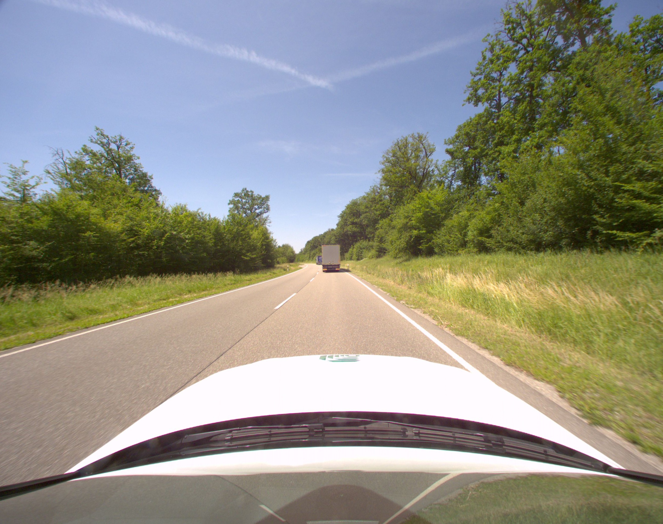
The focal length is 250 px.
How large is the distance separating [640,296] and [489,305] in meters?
2.74

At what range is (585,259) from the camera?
813 cm

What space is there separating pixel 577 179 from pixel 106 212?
25.0 meters

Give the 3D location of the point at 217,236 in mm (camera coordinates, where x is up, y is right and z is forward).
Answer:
(2893, -14281, 29743)

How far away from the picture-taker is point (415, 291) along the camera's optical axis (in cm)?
1269

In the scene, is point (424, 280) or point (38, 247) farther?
point (38, 247)

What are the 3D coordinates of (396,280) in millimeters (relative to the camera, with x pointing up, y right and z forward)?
(-1337, 4178, 17106)

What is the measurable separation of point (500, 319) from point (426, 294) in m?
5.06

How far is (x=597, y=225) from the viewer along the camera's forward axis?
898 cm

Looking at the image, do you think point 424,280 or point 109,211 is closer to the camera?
point 424,280

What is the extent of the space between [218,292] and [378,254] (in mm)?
37759

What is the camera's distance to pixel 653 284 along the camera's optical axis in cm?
562

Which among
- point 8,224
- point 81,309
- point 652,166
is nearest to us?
point 652,166

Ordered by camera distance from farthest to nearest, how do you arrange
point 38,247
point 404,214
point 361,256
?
point 361,256
point 404,214
point 38,247

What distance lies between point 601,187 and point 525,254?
352cm

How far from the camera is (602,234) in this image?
860 cm

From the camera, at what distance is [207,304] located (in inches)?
379

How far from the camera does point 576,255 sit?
8546 millimetres

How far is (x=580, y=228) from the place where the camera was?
9896 millimetres

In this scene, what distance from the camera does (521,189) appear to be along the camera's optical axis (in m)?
13.1

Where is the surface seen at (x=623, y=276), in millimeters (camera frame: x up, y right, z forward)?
(-379, 6679, 5764)

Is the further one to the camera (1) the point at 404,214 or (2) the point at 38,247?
(1) the point at 404,214

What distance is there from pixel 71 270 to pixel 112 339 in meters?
12.6
